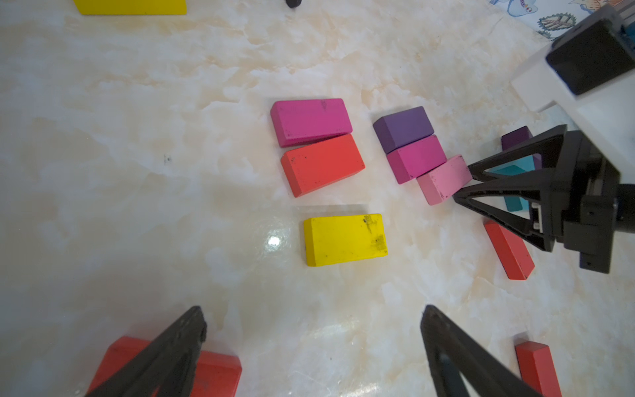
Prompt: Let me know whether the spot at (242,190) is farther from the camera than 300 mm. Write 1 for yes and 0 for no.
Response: 0

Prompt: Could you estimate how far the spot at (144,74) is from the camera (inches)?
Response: Estimated at 5.6 in.

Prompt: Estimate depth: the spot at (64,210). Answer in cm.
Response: Somewhere near 11.1 cm.

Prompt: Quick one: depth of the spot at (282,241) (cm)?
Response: Its depth is about 15.1 cm.

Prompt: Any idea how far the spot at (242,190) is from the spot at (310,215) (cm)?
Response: Around 5.0 cm, point to point.

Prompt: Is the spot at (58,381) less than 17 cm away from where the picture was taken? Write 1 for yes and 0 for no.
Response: 1

